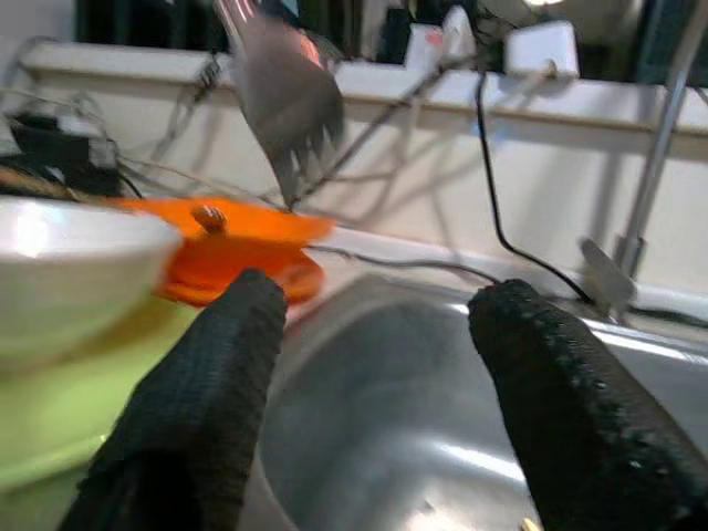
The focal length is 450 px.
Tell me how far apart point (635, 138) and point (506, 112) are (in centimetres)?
14.1

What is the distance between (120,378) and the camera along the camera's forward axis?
0.201m

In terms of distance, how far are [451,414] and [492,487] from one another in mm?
80

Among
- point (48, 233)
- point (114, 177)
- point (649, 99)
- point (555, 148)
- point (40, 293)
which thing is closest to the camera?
point (40, 293)

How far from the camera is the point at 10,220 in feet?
0.924

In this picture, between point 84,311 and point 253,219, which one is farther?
point 253,219

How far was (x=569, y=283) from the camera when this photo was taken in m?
0.492

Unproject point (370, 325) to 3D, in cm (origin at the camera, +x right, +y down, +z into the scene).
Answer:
(1.7, 6.1, 41.9)

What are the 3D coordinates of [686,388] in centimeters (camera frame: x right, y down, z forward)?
(31.2, 11.9, 40.9)

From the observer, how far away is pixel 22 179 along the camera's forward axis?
0.305m

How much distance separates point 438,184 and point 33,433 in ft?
1.596

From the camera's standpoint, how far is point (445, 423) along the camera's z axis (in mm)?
476

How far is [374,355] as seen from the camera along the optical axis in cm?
42.6

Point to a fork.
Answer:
[287, 99]

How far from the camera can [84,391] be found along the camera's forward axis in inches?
7.41

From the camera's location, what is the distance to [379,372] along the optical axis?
438mm

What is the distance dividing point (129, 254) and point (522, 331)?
0.182 meters
